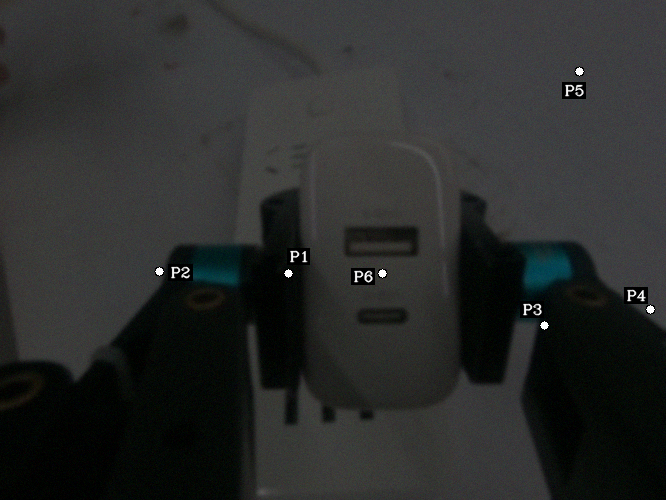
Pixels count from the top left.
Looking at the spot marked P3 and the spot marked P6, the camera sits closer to the spot marked P3.
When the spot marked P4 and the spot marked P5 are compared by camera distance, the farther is the spot marked P5.
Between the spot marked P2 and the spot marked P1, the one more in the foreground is the spot marked P1.
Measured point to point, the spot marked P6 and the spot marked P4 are 0.160 metres apart.
